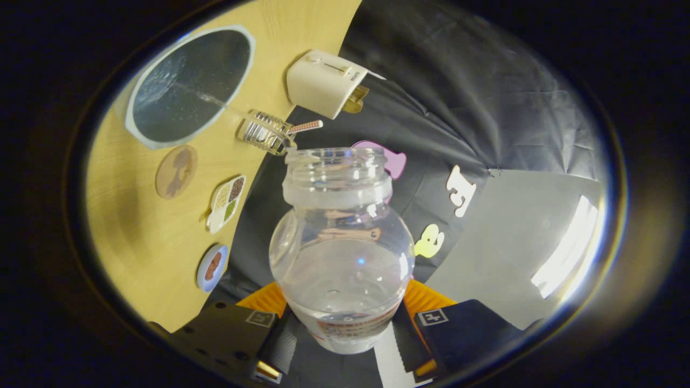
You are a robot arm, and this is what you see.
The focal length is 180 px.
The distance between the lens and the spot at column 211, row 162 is 23 cm.
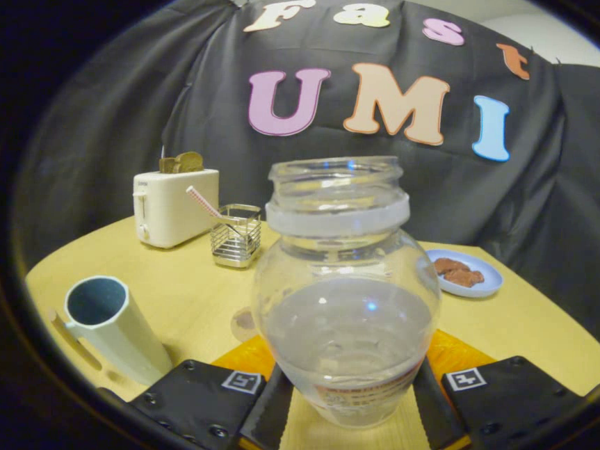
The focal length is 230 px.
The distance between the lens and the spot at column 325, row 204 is 6 cm.
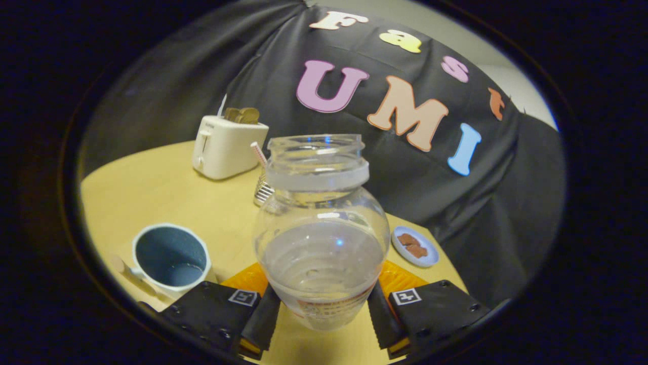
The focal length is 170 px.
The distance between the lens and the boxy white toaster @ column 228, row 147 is 33 cm.
